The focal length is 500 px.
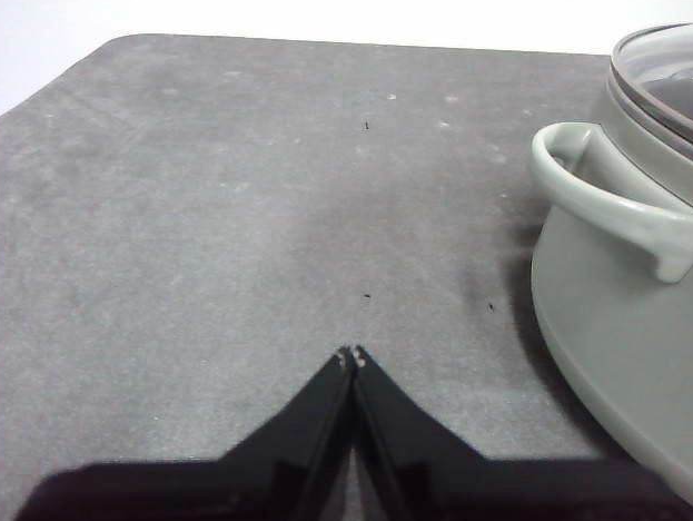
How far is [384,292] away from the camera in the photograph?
30.4cm

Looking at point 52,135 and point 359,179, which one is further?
point 52,135

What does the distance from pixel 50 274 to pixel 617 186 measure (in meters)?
0.30

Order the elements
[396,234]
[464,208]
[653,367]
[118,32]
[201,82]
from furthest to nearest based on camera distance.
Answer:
[118,32]
[201,82]
[464,208]
[396,234]
[653,367]

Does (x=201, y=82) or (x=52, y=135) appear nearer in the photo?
(x=52, y=135)

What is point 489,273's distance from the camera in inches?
12.66

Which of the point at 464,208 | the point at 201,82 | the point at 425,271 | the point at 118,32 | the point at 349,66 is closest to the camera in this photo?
the point at 425,271

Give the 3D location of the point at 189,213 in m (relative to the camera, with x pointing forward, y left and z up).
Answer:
(0.363, 0.112, 0.034)

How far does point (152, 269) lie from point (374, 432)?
0.26 metres

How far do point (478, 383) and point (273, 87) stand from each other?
0.43m

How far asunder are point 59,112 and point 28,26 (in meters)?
0.34

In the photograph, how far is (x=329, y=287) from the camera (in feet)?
1.00

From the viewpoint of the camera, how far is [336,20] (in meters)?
0.70

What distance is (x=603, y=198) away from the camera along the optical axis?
15.9 cm

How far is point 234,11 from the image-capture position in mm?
701

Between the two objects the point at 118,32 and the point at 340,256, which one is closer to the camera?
the point at 340,256

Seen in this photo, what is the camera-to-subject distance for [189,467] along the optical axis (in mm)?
57

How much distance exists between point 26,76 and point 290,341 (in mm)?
725

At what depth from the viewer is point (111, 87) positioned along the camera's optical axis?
551 mm

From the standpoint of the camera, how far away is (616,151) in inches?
7.45

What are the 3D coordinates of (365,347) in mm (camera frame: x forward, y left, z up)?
(269, -10, -47)

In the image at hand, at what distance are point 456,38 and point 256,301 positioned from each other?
22.80 inches

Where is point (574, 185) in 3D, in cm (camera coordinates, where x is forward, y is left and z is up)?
(16.5, -7.4, 2.5)
